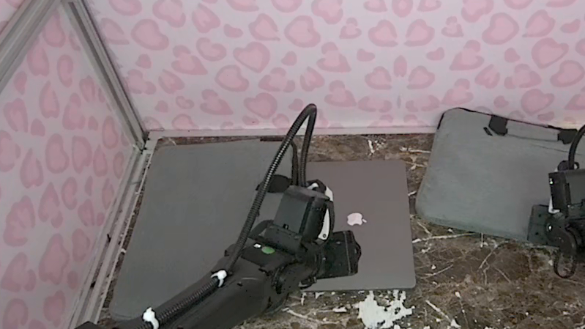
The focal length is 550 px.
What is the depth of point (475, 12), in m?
1.055
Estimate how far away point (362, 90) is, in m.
1.187
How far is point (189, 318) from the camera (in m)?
0.519
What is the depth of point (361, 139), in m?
1.233
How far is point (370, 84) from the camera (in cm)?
118.5
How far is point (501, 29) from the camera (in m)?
1.087
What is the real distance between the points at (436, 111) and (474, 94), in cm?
9.2
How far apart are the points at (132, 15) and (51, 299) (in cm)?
54.0
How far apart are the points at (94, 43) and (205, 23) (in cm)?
21.6
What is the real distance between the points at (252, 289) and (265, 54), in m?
0.654
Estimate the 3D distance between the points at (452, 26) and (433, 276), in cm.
48.7
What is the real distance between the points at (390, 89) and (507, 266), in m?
0.448
